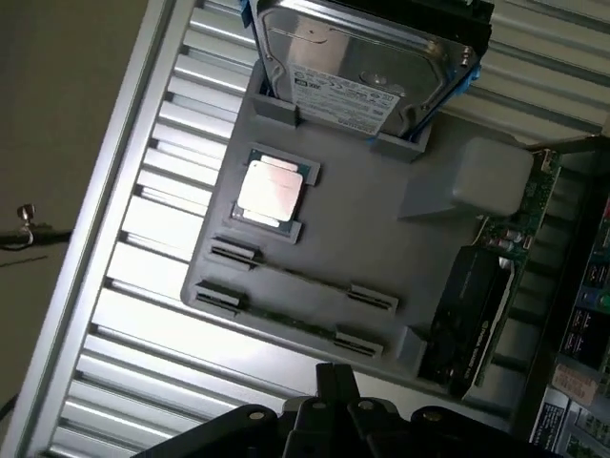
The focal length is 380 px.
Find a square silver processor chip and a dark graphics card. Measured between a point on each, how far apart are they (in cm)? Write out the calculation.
Square silver processor chip: at (270, 191), depth ~ 28.2 cm
Dark graphics card: at (477, 288), depth ~ 22.9 cm
Gap in the image plane ~ 14.7 cm
Depth gap = 28.2 - 22.9 = 5.3 cm
Total distance = sqrt(gap in the image plane**2 + depth gap**2) = sqrt(14.7**2 + 5.3**2) = 15.6 cm
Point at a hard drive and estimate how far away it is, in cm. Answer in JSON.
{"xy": [367, 67], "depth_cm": 17.8}
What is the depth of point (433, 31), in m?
0.147
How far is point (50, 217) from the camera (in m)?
1.223
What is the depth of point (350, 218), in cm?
29.4
